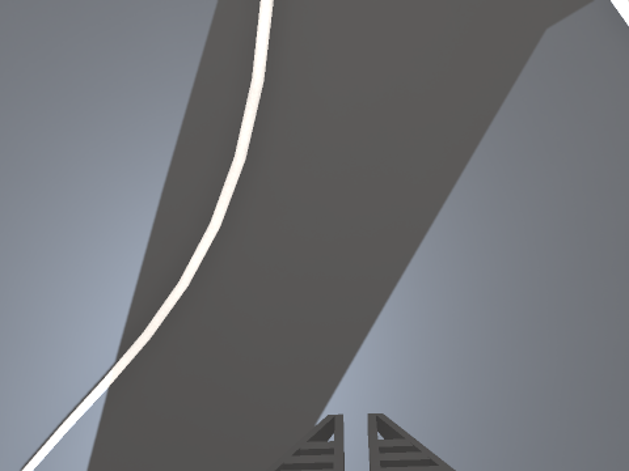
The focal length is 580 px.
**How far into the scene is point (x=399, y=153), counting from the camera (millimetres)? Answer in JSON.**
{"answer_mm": 187}

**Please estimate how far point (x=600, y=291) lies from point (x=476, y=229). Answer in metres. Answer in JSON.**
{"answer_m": 0.054}

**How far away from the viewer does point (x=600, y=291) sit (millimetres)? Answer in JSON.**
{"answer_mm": 206}

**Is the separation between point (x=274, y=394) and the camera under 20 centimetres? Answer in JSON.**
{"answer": false}

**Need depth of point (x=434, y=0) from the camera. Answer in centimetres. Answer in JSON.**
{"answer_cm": 16.6}

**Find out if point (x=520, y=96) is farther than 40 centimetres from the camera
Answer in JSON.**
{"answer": false}

